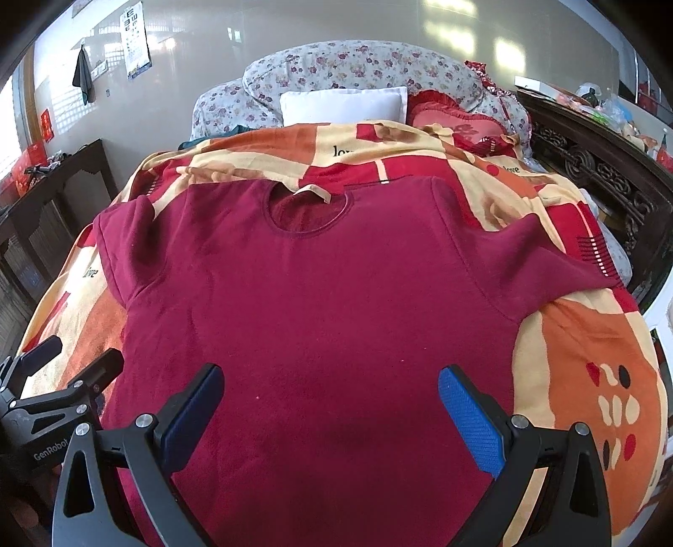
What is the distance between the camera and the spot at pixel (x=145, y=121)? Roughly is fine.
0.92 m.

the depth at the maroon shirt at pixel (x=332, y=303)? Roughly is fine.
0.21 m.

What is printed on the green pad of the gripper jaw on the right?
The pad on the right gripper jaw is blue, not green, and no print can be seen on it.

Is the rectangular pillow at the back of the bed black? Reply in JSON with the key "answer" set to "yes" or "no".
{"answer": "no"}

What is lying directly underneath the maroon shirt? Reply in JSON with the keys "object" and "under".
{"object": "patterned blanket", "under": "maroon shirt"}

